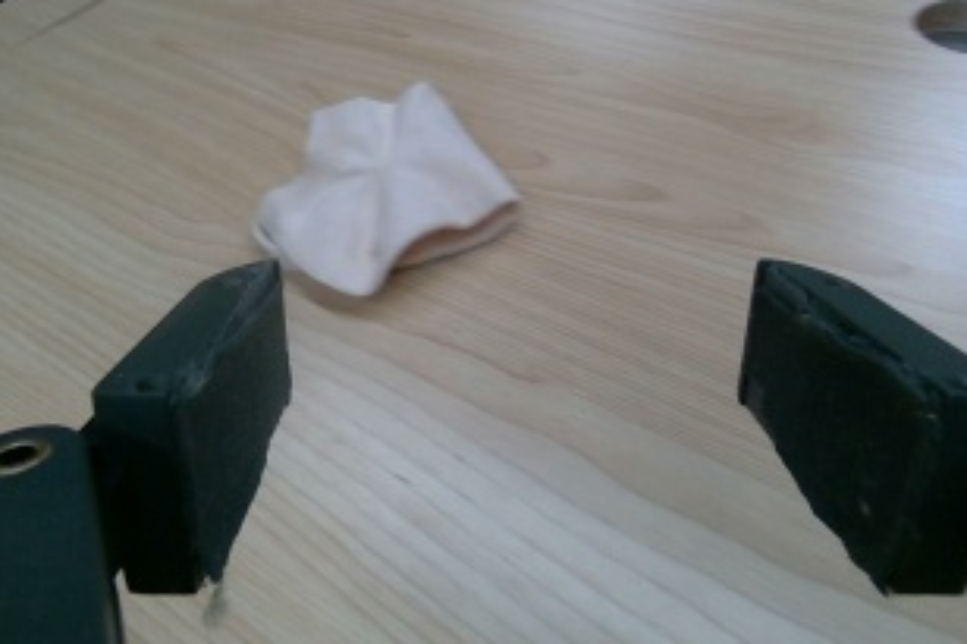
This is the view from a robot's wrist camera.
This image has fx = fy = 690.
(1) open gripper how much for the cream cloth in cm? Return JSON.
Solution: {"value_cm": 9.1}
